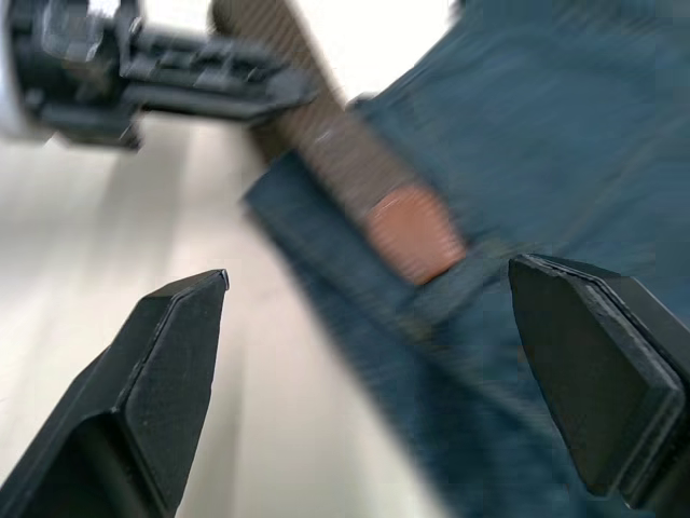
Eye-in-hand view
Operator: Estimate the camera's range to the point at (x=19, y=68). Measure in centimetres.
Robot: 15.2
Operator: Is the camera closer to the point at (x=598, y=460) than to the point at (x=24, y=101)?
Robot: Yes
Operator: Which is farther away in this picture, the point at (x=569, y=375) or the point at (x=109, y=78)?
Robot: point at (x=109, y=78)
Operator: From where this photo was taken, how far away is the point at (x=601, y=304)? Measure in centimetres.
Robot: 6.8
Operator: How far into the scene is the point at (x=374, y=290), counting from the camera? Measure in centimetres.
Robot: 17.5
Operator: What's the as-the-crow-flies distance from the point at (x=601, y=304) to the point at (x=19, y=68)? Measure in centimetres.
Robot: 19.7
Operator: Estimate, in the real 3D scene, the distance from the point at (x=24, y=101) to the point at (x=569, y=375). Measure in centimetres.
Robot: 20.1
